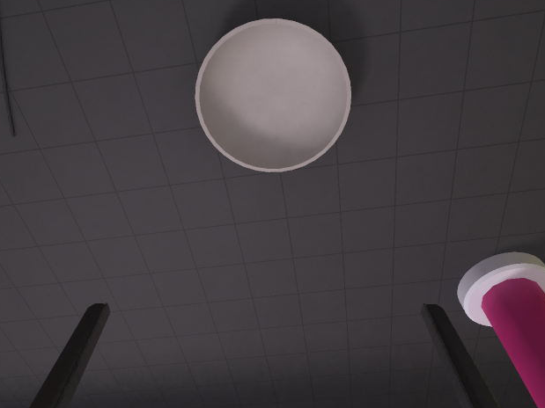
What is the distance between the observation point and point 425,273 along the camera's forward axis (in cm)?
41.3

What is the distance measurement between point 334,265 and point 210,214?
0.14m

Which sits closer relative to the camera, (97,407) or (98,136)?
(98,136)

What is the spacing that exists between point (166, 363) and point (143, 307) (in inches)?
3.98

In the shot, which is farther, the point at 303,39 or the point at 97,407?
the point at 97,407

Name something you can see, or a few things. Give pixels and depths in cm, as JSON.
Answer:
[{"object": "bowl", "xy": [273, 95], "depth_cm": 30.8}]

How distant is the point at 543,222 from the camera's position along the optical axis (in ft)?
1.24

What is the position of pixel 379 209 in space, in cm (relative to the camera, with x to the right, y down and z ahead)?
(10.0, 0.5, 37.0)

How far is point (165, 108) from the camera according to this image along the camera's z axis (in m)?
0.32

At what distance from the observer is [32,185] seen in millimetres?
357

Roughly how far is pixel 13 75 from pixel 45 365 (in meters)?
0.37

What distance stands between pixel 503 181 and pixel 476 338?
0.704 ft

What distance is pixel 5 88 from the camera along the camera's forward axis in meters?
0.31

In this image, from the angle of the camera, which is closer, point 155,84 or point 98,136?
point 155,84

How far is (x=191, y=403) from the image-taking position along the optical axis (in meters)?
0.54

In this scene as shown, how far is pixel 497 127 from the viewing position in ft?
1.07

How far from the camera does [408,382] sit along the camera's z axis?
51.3cm

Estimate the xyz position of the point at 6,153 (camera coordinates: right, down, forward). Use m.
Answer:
(-0.229, -0.044, 0.339)
